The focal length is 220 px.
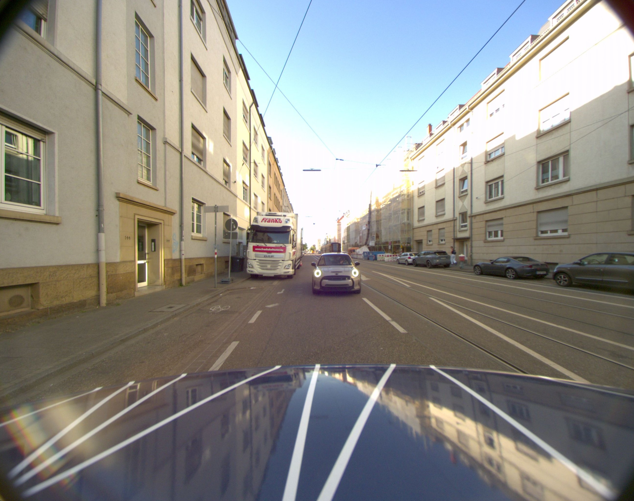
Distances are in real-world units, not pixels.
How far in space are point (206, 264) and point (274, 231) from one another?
3.88 meters

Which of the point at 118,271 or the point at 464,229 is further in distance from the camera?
the point at 464,229

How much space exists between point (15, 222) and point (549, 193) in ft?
72.3

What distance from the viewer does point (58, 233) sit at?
15.4 feet

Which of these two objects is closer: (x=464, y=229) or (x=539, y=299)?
(x=539, y=299)

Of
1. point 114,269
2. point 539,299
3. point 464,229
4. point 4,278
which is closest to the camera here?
point 4,278

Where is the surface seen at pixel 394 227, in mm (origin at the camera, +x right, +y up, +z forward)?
(11394, 3789, 33125)

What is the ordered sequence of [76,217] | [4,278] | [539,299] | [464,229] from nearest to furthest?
[4,278] < [76,217] < [539,299] < [464,229]

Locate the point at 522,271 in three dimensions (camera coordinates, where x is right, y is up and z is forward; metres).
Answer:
(10.62, -0.99, 11.60)

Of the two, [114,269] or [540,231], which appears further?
[540,231]

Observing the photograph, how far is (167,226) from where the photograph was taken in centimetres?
828

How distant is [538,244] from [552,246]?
0.88m

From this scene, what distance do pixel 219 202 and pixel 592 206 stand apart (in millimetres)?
20129

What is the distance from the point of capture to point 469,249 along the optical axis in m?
20.4

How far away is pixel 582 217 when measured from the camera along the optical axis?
12014 mm

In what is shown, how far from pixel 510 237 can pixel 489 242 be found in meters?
1.88

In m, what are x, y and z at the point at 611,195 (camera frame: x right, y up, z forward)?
(14.25, 2.78, 10.80)

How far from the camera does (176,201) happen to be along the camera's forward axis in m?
8.88

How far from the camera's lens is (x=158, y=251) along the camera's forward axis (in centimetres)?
786

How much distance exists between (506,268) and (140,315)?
16425mm

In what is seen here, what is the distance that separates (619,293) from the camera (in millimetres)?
8620

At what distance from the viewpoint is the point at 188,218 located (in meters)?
9.73

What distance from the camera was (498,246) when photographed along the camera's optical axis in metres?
17.3
